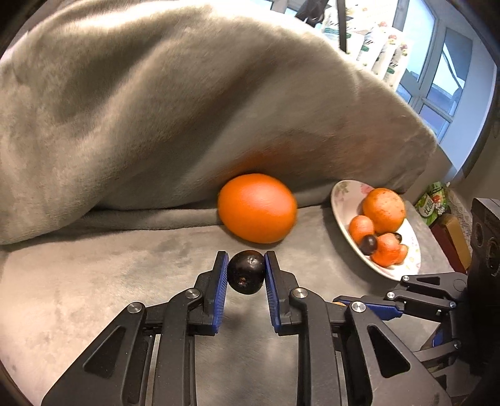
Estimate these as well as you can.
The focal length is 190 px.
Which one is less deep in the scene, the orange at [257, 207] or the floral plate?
I'd say the orange.
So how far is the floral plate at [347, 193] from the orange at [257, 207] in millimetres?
Roughly 177 millimetres.
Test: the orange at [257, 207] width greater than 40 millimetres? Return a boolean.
true
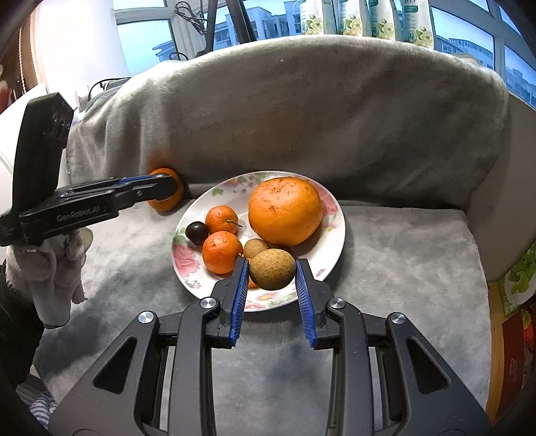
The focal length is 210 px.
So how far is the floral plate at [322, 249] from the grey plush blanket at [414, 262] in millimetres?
Roughly 99 millimetres.
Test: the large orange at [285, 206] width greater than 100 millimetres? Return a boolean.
false
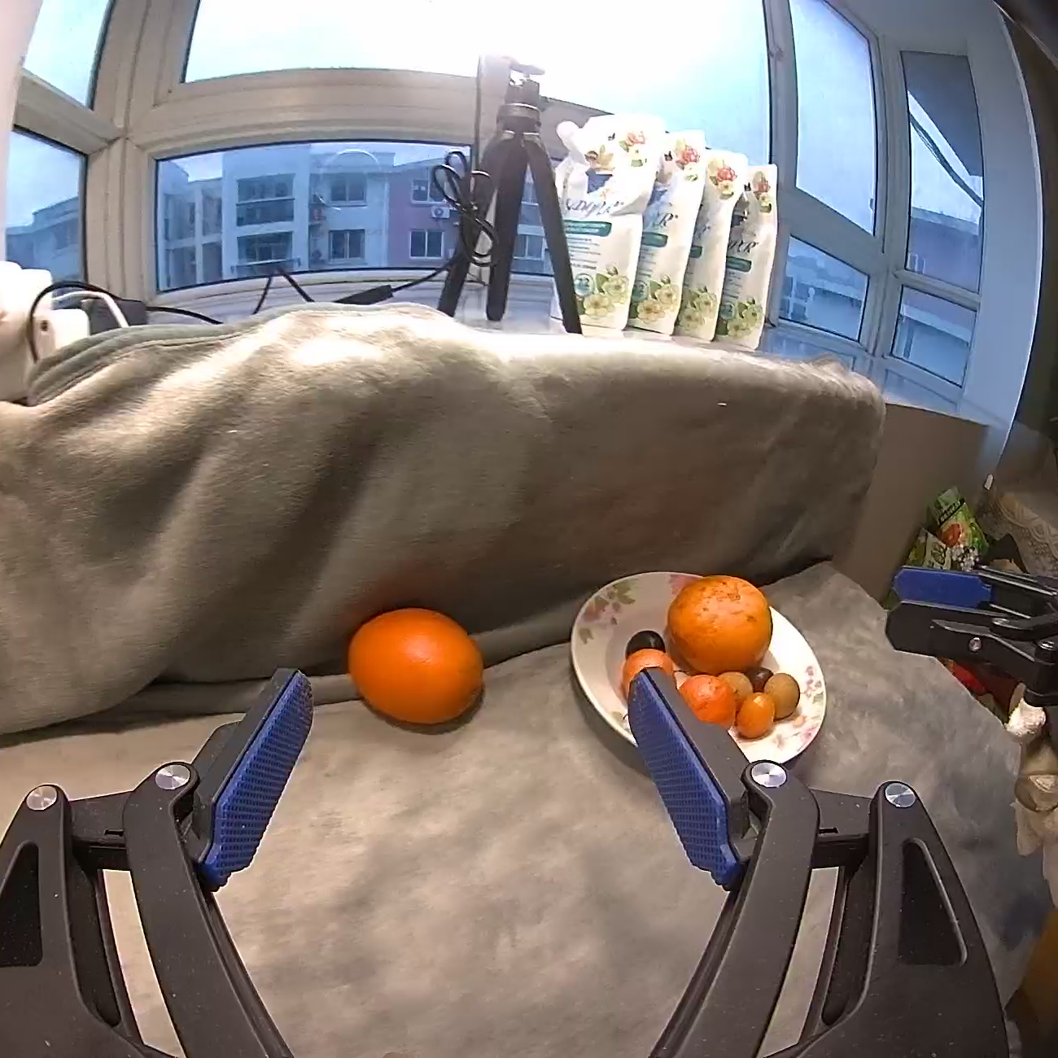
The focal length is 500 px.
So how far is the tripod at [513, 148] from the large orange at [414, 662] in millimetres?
Roughly 340 millimetres.
